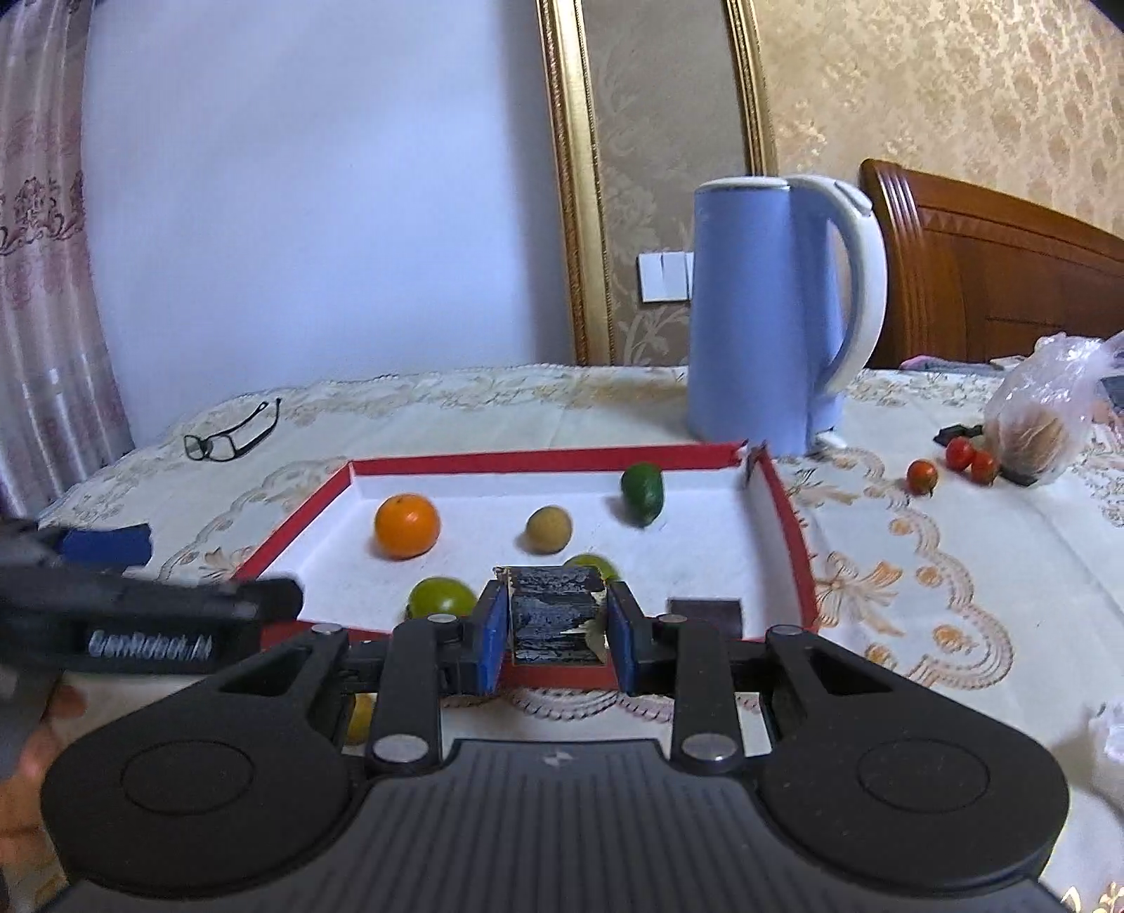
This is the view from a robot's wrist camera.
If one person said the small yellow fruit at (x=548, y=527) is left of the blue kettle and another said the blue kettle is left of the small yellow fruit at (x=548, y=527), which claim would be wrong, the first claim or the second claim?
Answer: the second claim
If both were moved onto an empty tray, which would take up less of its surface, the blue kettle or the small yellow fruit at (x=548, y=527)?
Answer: the small yellow fruit
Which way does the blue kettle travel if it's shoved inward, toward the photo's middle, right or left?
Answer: left
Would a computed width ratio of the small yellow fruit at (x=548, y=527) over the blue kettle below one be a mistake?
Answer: no
